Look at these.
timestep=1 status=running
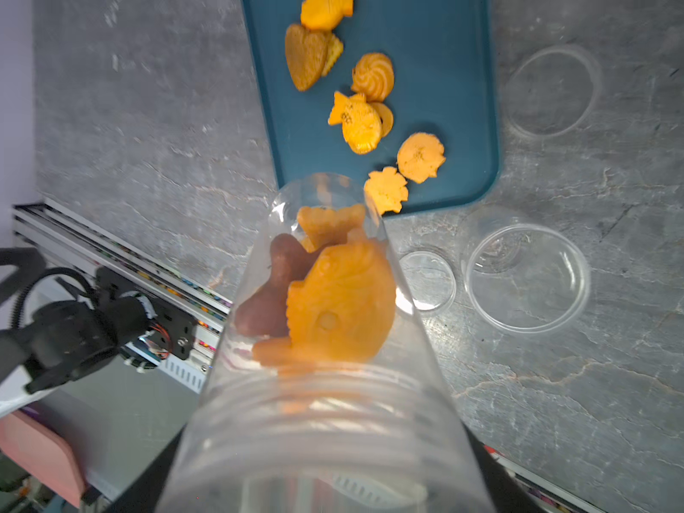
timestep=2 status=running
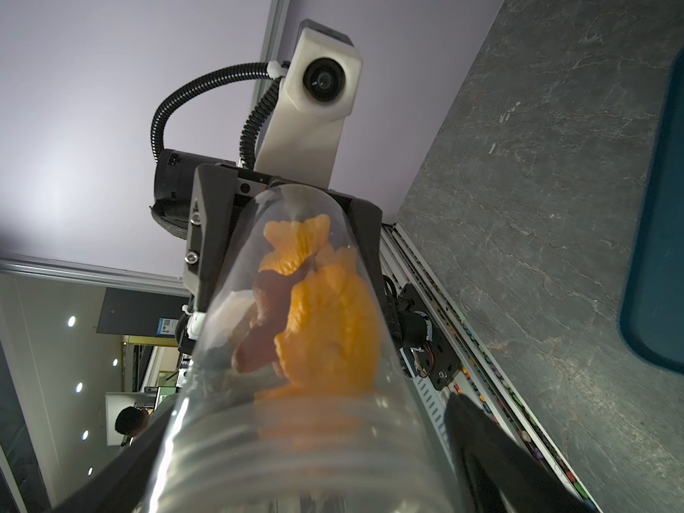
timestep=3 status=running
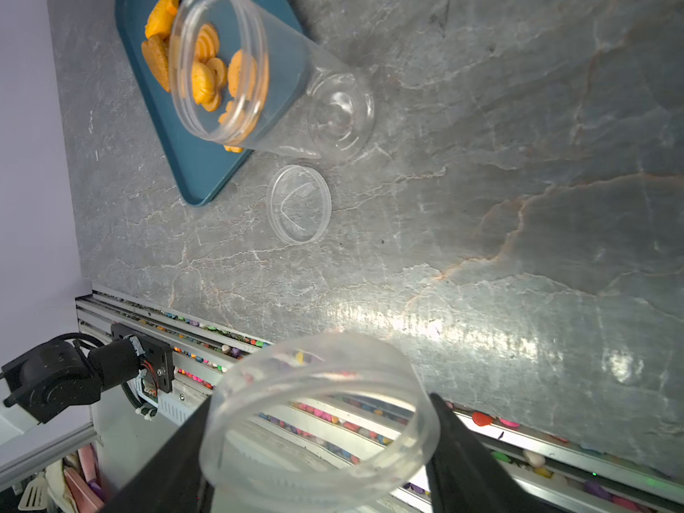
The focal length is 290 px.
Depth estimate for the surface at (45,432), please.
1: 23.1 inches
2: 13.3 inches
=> 1
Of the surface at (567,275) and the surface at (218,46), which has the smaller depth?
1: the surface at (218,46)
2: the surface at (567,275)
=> 2
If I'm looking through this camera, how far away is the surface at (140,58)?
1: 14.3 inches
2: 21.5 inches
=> 1
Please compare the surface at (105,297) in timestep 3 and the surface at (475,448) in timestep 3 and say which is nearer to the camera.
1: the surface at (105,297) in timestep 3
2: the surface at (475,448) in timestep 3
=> 2
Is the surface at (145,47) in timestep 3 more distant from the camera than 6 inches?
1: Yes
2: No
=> 1
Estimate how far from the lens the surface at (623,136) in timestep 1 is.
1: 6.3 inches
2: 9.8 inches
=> 2
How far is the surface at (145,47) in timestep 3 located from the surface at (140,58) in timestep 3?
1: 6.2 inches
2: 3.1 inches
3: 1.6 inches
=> 2
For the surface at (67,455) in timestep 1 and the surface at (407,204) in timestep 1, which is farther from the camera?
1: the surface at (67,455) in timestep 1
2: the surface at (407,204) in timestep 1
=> 1
